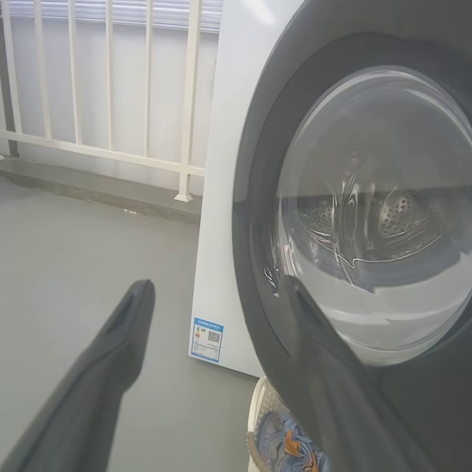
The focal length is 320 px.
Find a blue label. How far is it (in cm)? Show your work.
Position in the image: (208, 339)
Edge pixels: (190, 338), (221, 342)
Span in pixels = sqrt((221 - 190)^2 + (342 - 338)^2) = 31 px
Physical span ≈ 7.2 cm
Distance = focal length * physical span / span in pixels = 320 * 7.2 / 31 = 74.3 cm
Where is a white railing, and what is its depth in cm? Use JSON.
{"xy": [107, 86], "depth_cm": 145.5}
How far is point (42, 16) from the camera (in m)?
1.409
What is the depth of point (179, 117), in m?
1.456
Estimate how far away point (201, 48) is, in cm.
129.4
